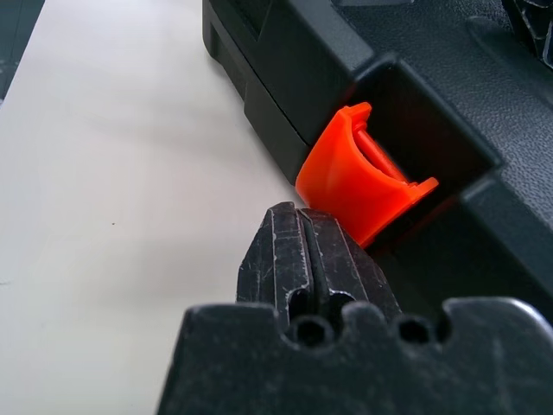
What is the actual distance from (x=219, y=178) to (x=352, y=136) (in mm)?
48

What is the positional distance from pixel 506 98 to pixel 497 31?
0.147 ft

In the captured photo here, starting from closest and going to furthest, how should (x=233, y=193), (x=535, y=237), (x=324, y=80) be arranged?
(x=535, y=237) → (x=324, y=80) → (x=233, y=193)

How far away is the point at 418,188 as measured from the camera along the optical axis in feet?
0.242

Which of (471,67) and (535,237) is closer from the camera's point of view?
(535,237)

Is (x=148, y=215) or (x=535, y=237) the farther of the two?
(x=148, y=215)

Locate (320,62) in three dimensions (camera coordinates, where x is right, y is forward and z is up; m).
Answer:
(0.012, 0.085, 0.036)

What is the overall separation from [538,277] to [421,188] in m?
0.027

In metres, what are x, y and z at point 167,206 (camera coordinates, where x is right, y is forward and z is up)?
(-0.032, 0.104, 0.000)

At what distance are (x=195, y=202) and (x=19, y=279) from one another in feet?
0.160

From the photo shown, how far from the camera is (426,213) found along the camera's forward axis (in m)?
0.079

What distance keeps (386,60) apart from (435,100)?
0.015 metres

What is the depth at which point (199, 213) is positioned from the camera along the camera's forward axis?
103mm

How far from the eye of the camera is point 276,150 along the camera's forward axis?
11.8 centimetres

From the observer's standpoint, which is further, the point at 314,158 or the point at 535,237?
the point at 314,158

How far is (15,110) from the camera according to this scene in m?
0.109

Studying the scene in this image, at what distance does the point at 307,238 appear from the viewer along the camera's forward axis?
87 millimetres

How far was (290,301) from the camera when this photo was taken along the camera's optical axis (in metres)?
0.063

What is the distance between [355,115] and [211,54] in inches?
3.59

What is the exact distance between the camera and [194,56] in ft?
0.476

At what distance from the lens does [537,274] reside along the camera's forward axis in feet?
0.207

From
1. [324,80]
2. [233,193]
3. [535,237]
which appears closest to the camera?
[535,237]

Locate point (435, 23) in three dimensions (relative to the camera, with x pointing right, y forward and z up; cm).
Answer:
(4.9, 10.2, 5.5)
